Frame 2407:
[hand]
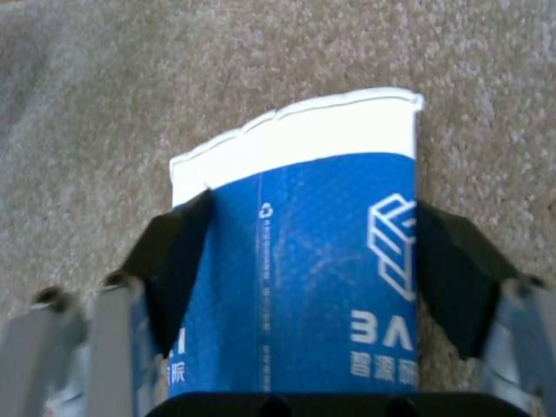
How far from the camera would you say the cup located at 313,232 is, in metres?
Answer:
0.118
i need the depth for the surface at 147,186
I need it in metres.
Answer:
0.181
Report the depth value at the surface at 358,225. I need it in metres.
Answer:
0.114
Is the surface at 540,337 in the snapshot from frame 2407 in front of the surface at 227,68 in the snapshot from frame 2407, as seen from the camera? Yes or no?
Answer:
yes
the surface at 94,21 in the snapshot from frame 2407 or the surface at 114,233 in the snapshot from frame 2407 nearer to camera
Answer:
surface at 114,233 in the snapshot from frame 2407
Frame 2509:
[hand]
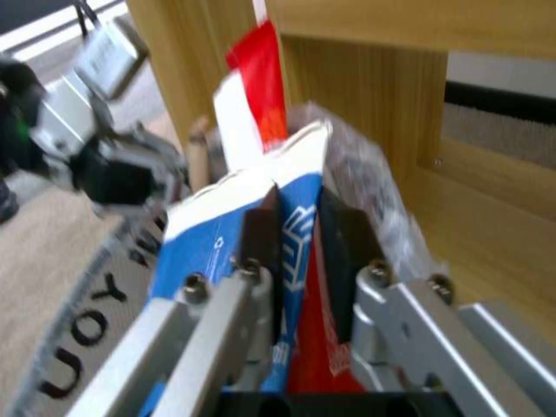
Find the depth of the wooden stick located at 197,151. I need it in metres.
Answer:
0.221
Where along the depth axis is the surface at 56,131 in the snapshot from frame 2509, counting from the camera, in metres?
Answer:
0.191
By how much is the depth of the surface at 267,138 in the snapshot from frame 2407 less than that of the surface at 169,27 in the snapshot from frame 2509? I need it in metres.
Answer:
0.733
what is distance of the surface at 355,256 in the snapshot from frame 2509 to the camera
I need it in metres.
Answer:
0.087
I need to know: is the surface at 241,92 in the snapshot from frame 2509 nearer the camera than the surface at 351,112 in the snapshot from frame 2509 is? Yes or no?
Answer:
yes
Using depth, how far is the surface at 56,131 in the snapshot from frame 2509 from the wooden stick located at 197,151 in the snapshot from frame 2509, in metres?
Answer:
0.094
